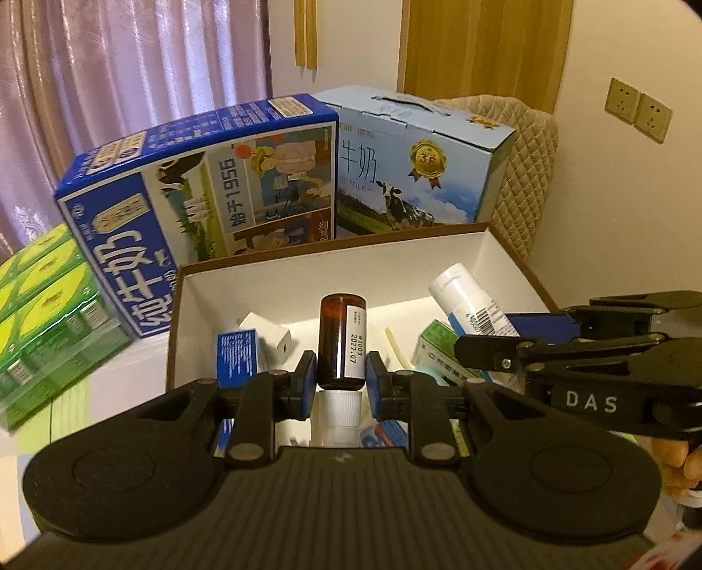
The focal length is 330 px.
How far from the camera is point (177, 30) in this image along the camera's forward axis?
750 millimetres

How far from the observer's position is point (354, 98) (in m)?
0.405

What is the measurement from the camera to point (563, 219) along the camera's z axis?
744 millimetres

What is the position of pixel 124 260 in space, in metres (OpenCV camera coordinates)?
(-0.224, -0.019, 0.282)

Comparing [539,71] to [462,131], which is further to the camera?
[539,71]

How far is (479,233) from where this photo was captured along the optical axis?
0.357m

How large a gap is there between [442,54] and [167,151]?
45.7cm

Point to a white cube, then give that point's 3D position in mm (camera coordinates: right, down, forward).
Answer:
[265,340], at (-80, 63, 328)

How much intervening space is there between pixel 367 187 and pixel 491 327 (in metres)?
0.314

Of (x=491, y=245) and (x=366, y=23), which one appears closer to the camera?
(x=491, y=245)

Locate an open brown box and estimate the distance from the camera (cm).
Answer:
[173,333], 24.6 cm

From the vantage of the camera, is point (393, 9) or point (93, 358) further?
point (393, 9)

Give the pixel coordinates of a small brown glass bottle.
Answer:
(341, 340)

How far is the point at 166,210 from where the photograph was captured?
0.272 metres

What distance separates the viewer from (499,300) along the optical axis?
1.175 ft

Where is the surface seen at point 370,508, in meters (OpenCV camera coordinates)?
(0.005, 0.039, 0.046)

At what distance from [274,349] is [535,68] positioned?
76.9cm

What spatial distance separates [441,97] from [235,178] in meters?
0.407

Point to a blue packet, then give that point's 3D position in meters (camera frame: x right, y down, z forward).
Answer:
[234, 358], at (-0.100, 0.073, 0.284)

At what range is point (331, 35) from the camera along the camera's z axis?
0.574m

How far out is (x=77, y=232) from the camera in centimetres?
23.5
